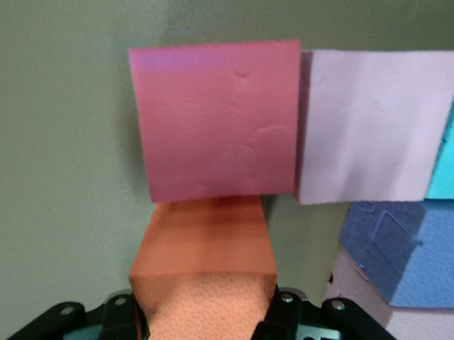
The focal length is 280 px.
Q: Hey, can you tell me if the deep pink block located at column 218, row 104 is narrower than 10 cm? Format: JSON
A: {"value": true}
Q: Which way must the light blue block located at column 401, row 241 move to reach the deep pink block located at column 218, row 104, left or right? Format: JSON
A: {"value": "left"}
Q: Which side of the image would the light blue block located at column 401, row 241 move toward on its way to the orange block located at column 202, row 275, the left or the right? Format: JSON
A: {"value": "left"}
Q: quick one: in the image, would the deep pink block located at column 218, row 104 go down or up to get to the light blue block located at column 401, row 241? Format: JSON
A: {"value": "down"}
